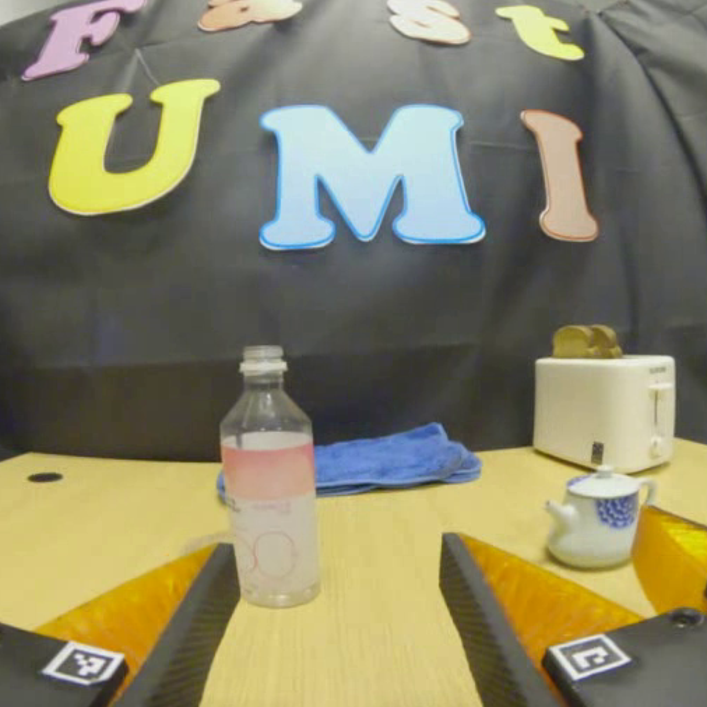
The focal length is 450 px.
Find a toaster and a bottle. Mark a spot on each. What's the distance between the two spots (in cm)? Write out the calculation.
Toaster: at (601, 425), depth ≈ 45.6 cm
Bottle: at (266, 429), depth ≈ 24.1 cm
Gap across the image ≈ 36.9 cm
Depth gap = 45.6 − 24.1 = 21.5 cm
Distance = √(gap across the image² + depth gap²) = √(36.9² + 21.5²) = 42.7 cm
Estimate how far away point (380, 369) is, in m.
0.610
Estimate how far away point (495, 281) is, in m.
0.623
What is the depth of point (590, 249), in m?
0.635
